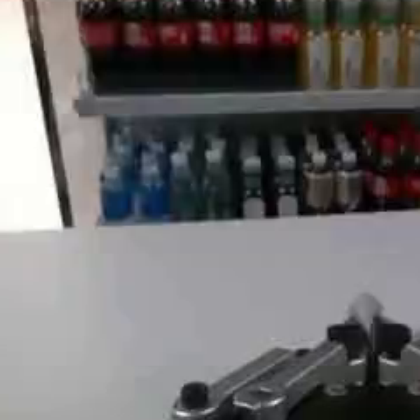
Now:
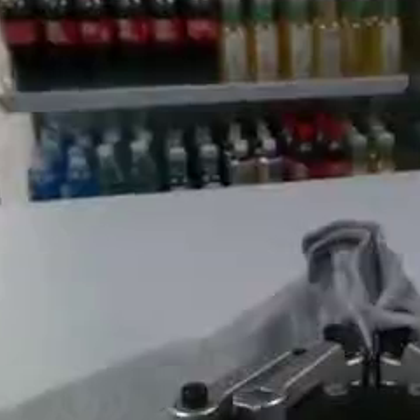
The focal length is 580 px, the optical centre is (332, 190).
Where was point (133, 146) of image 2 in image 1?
[208, 154]
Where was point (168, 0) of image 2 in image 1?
[250, 3]
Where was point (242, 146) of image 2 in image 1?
[320, 158]
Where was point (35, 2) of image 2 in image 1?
[115, 3]
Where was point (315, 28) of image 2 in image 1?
[403, 34]
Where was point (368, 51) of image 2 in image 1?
out of view
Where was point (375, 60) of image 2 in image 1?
out of view
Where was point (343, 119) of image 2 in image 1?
out of view
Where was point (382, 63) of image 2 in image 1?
out of view
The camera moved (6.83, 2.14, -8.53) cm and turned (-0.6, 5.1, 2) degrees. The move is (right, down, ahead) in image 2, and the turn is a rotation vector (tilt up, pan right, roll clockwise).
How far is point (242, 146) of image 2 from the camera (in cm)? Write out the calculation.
In image 1: (320, 158)
Lens distortion: small
With the camera's turn undone = (320, 158) rotated by (0.6, -5.1, -2) degrees = (267, 153)
Shift in x = 267 - 242 = 25 px
Pixels from centre = 267 - 332 = -65 px
Depth = (focal length · move right - pixels from centre · move ahead) / shift = (580 · 6.83 - (-65) · (-8.53)) / 25 = (3961.4 - 554.45) / 25 = 3406.95 / 25 = 136.3 cm
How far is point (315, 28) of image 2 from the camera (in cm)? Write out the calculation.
In image 1: (403, 34)
Lens distortion: small
With the camera's turn undone = (403, 34) rotated by (0.6, -5.1, -2) degrees = (346, 27)
Shift in x = 346 - 315 = 31 px
Pixels from centre = 346 - 332 = 14 px
Depth = (focal length · move right - pixels from centre · move ahead) / shift = (580 · 6.83 - 14 · (-8.53)) / 31 = (3961.4 - (-119.42)) / 31 = 4080.82 / 31 = 131.6 cm
